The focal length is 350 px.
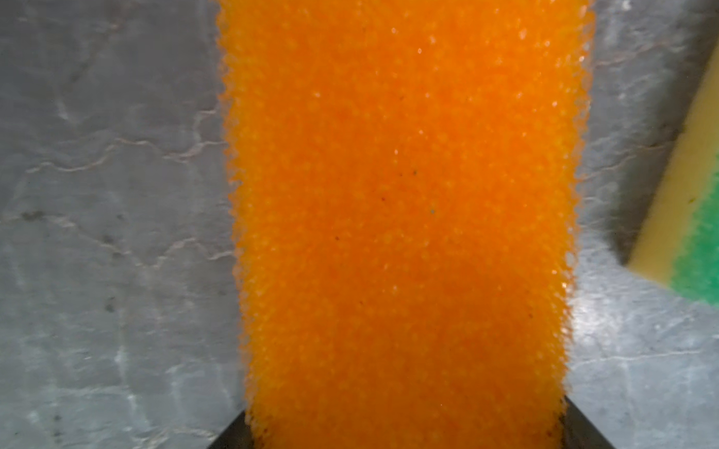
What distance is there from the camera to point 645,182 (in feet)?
0.254

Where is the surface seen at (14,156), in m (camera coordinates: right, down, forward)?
(-0.086, -0.016, 0.101)

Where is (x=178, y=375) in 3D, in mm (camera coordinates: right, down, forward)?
(-49, 39, 106)

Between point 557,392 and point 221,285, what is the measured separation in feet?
0.294

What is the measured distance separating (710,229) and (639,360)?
4.2 cm

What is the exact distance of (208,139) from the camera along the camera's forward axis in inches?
3.63

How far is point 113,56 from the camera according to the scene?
0.302 ft

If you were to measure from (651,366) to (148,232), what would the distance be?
0.139m

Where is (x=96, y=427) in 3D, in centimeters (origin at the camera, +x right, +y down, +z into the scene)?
(-7.3, 5.4, 11.2)

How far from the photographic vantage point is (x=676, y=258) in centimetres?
6.6

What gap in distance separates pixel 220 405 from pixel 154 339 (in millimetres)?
25

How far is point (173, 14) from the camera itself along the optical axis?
0.288 feet

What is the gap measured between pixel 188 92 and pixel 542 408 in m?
0.112

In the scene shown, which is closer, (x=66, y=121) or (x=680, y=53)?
(x=680, y=53)

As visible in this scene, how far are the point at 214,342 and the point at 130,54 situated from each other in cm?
7.1

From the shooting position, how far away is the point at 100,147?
97 millimetres

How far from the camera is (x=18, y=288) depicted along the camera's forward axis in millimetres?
107

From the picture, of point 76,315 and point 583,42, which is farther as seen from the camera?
point 76,315

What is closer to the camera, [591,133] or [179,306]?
[591,133]

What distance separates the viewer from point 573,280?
0.085m

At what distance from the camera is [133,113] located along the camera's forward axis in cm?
9.4
